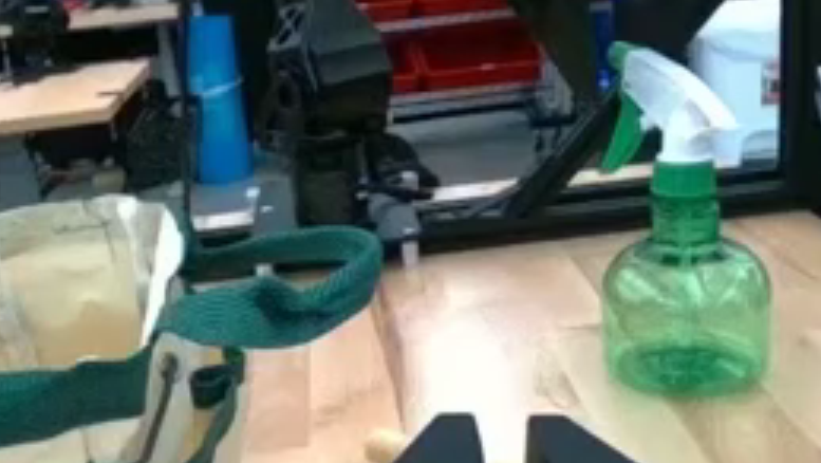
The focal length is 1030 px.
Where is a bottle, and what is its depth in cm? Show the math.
Position in the image: (683, 283)
Edges: (686, 68), (686, 394)
Size in the image = 394 - 68 = 326 px
Physical size ≈ 16.2 cm
Depth = focal length × physical size / size in the image = 1030 × 16.2 / 326 = 51.2 cm
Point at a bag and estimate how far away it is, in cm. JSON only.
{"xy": [20, 404], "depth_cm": 25.6}
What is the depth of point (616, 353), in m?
0.537
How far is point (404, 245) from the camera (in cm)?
74.3
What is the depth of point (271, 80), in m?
0.718
